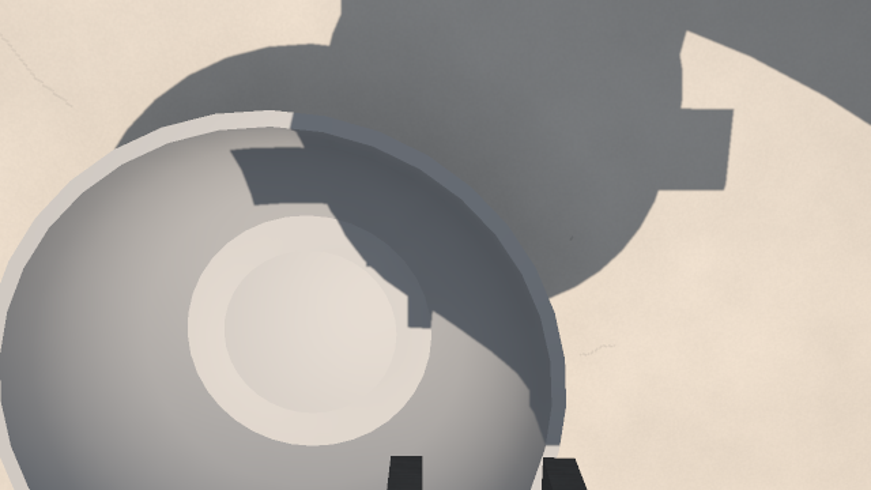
Whether the bowl at (274, 320) is to the gripper's right.

No.

Should you shift left or right to be lined up with the spot at (643, 380)? Reply in plain English.

I'd say right.

Would lining up on the spot at (124, 483) mean heading right?

No.

Relative to the TCP, is the spot at (168, 51) off to the right?

No.

What is the projected distance from the fingertips to the spot at (124, 483) along the approach direction? Round it. Reply in plain English.

Around 3 centimeters to go.

